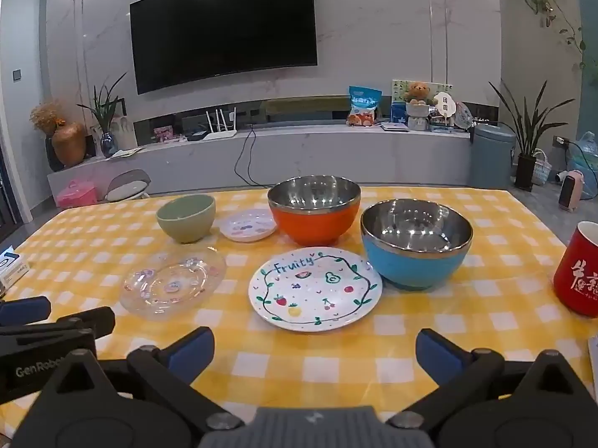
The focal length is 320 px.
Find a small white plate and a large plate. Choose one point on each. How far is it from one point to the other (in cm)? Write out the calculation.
Small white plate: pixel (249, 225), depth ≈ 47.4 cm
Large plate: pixel (308, 290), depth ≈ 33.6 cm
Offset across the image ≈ 12.5 cm
Depth offset = 47.4 - 33.6 = 13.8 cm
Total distance = sqrt(offset across the image^2 + depth offset^2) = sqrt(12.5^2 + 13.8^2) = 18.6 cm
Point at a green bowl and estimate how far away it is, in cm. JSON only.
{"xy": [187, 218], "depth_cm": 40.5}
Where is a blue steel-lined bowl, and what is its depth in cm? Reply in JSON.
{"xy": [412, 227], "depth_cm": 35.7}
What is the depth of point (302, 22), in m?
1.361
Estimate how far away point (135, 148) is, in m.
1.790
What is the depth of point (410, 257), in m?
0.281
